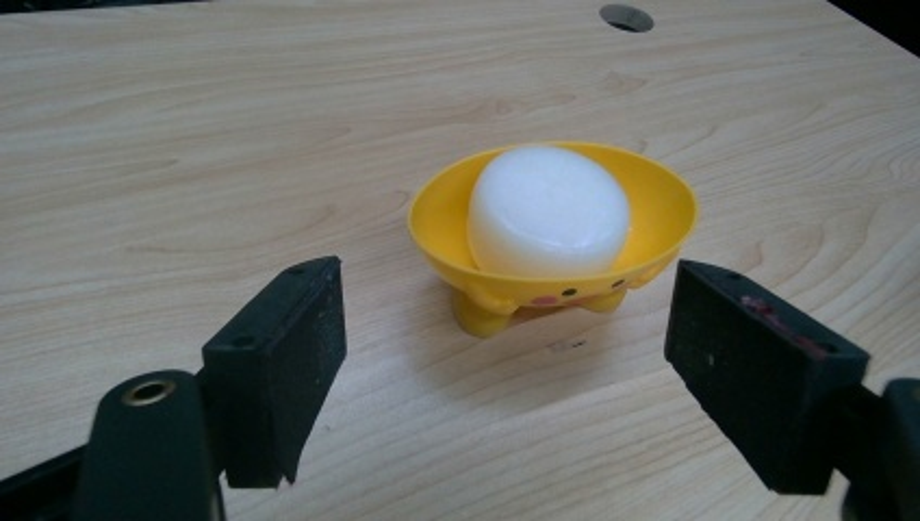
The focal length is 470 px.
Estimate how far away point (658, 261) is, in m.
0.187
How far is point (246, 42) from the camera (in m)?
0.336
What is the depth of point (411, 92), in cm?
32.3
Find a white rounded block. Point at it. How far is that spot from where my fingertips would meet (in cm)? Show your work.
Where the fingertips would meet: at (500, 292), depth ≈ 11.4 cm
White rounded block: at (550, 209), depth ≈ 18.2 cm
Ahead = object depth - fingertip depth = 18.2 - 11.4 = 6.8 cm
Right of the fingertips ≈ 2.5 cm
Down from the fingertips ≈ -2.7 cm
Straight-line distance = sqrt(ahead^2 + right^2 + down^2) = sqrt(6.8^2 + 2.5^2 + (-2.7)^2) = 7.7 cm
